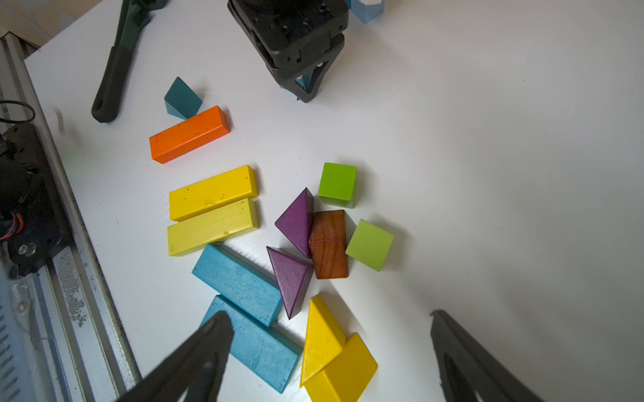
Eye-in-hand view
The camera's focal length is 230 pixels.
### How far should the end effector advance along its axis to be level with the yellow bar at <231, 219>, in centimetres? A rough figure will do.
Around 13 cm to go.

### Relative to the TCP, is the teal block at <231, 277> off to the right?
no

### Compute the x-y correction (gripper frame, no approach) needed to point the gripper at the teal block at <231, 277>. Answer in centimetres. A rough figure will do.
The gripper should go 9 cm left and 7 cm down.

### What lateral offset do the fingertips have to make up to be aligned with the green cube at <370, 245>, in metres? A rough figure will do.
Should be 0.04 m right.

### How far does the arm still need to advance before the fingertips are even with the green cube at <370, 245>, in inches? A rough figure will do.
Roughly 3 in.

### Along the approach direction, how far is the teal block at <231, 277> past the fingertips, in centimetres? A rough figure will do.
About 9 cm.

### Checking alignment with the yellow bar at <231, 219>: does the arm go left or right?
That's left.

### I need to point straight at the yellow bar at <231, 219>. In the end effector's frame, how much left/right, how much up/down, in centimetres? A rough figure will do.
Move 9 cm left and 3 cm down.

